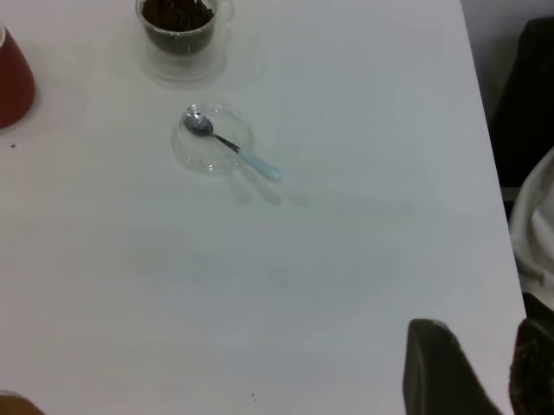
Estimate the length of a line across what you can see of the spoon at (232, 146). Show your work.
Physical span ≈ 12.7 cm
Endpoints: (187, 116), (280, 178)
Span in the image = √((280 - 187)² + (178 - 116)²) = 112 px
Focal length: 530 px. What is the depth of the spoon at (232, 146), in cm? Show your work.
Distance from the camera = focal length × physical span / span in the image = 530 × 12.7 / 112 = 60.1 cm
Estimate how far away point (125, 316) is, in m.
0.47
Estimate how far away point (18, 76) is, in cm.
52.5
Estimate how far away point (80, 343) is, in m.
0.45
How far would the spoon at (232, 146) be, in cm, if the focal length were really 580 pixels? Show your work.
Distance from the camera = focal length × physical span / span in the image = 580 × 12.7 / 112 = 65.8 cm
